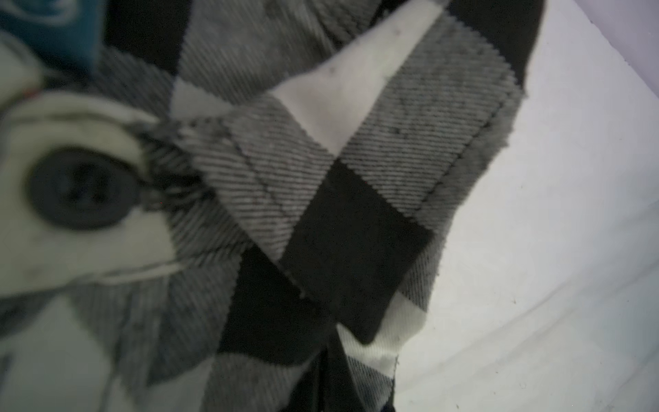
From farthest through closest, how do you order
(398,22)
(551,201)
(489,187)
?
(551,201) → (489,187) → (398,22)

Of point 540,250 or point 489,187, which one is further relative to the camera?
point 540,250

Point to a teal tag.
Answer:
(53, 32)

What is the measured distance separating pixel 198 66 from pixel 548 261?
8.76 inches

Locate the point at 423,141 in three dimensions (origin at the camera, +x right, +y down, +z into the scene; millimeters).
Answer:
(28, -16, 65)

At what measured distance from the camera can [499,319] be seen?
14.5 cm

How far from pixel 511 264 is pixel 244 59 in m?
0.18

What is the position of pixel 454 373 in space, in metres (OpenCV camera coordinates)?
(0.076, 0.093, 0.136)

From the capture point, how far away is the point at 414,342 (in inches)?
4.85

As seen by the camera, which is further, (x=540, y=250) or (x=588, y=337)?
(x=588, y=337)

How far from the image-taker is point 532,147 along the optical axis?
0.14 meters

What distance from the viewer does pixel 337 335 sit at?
0.08 meters

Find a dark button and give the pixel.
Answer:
[81, 189]

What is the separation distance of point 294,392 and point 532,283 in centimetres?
17.2

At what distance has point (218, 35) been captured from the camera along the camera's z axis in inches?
2.62

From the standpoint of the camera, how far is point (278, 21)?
2.80 inches

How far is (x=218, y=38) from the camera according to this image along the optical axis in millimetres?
67

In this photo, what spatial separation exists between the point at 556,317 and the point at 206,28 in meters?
0.26

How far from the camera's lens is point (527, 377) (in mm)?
161
